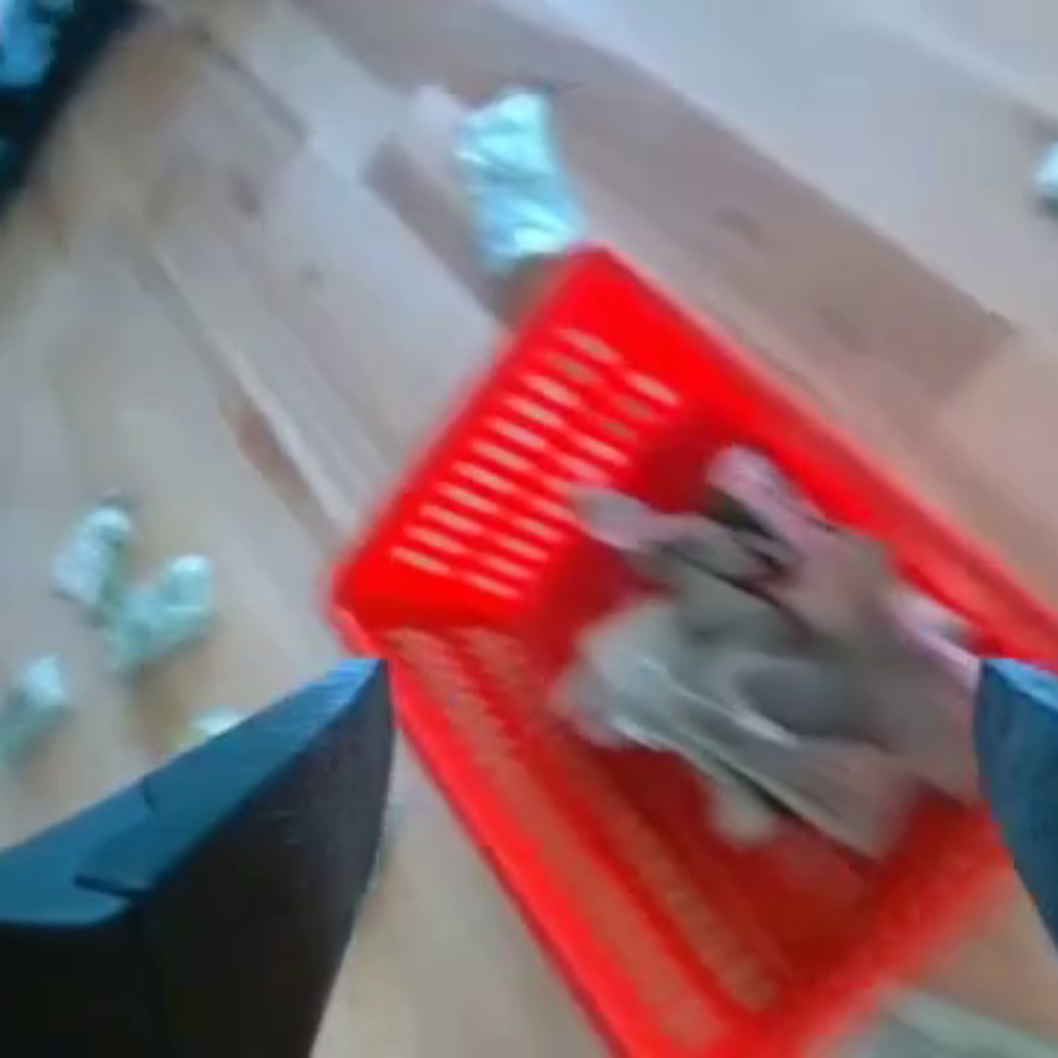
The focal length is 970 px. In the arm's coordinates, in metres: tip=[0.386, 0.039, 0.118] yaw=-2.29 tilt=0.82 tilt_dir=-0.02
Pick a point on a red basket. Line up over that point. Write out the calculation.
Red basket: at (724, 944)
Where the gripper would land: (980, 732)
Error right in the image ≈ -0.057 m
Error up in the image ≈ -0.047 m
Image right, in the arm's axes = (cos(yaw), sin(yaw)) = (cos(-2.29), sin(-2.29)) = (-0.659, -0.752)
Image up, in the arm's axes = (-sin(yaw), cos(yaw)) = (0.752, -0.659)
Move = error right × image right + error up × image up = -0.057 × (-0.659, -0.752) + (-0.047) × (0.752, -0.659) = (0.002, 0.074) m
Goal = tip + move = (0.386, 0.039) + (0.002, 0.074) = (0.388, 0.113) m
Distance to move = √(0.002² + 0.074²) = 0.074 m
Already lined up (within 0.02 m)? 0.074 ≥ 0.02, so no
